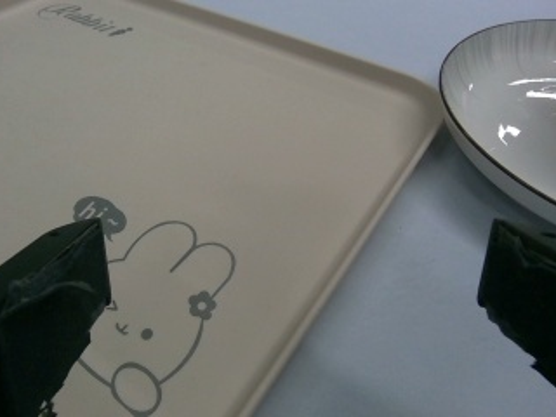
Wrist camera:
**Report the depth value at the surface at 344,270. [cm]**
16.1 cm

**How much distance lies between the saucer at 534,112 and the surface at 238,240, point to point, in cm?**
18.8 cm

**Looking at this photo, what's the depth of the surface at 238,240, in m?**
0.176 m

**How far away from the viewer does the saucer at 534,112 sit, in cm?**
22.5 cm

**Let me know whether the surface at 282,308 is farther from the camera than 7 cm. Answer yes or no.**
Yes

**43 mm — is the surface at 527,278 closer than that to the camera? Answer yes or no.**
No

